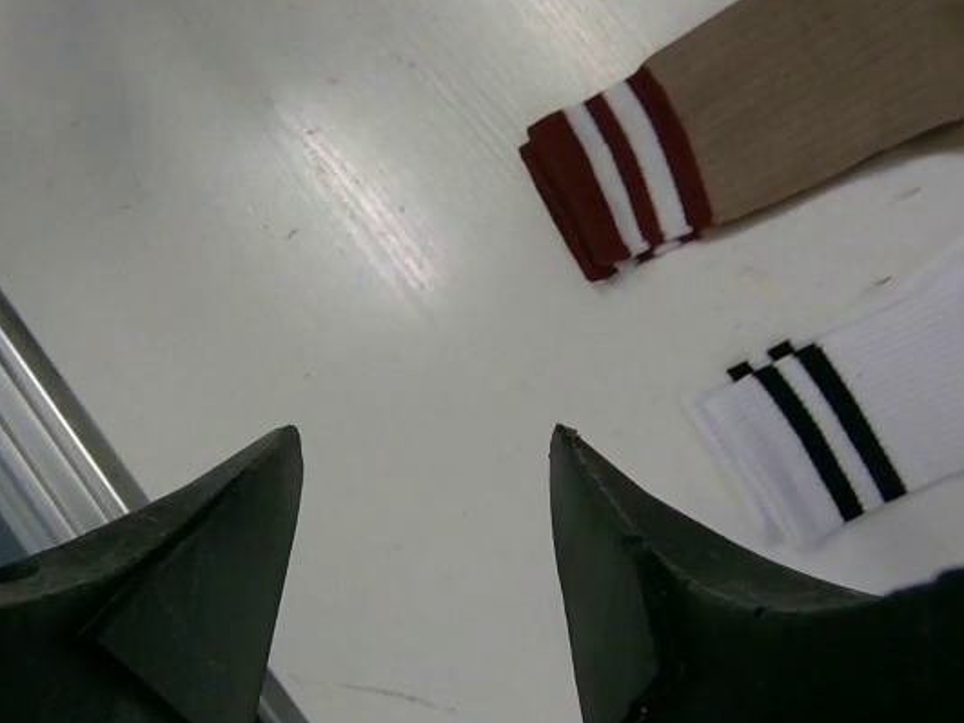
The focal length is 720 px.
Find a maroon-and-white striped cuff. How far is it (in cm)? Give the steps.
Location: (609, 160)
Edge pixels: (583, 104), (659, 253)
Apparent span = √((659 − 583)² + (253 − 104)²) = 167 px
Actual span ≈ 7.2 cm
Distance from the camera = focal length × actual span / apparent span = 720 × 7.2 / 167 = 31.0 cm
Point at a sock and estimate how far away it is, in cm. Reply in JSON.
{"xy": [879, 42], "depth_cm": 26.9}
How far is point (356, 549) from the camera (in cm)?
38.3
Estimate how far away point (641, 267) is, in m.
0.316
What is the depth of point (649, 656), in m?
0.074
